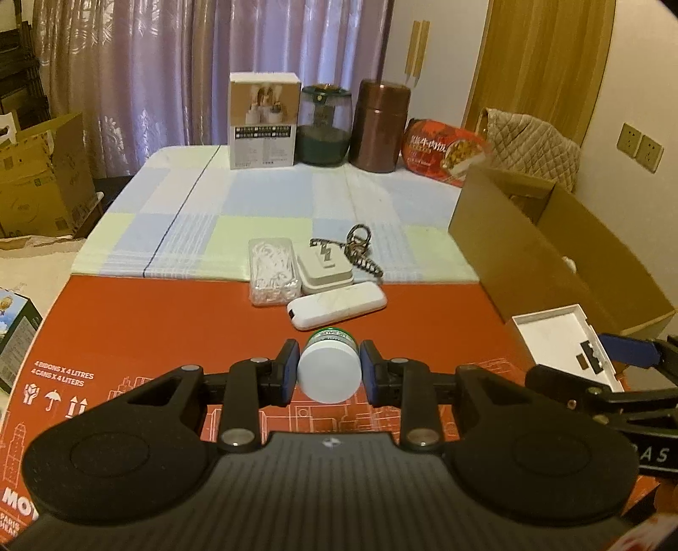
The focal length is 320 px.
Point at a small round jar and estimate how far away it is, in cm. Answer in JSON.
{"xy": [329, 373], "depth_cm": 13.2}
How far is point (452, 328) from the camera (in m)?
0.353
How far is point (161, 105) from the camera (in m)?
1.217
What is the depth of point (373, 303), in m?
0.354
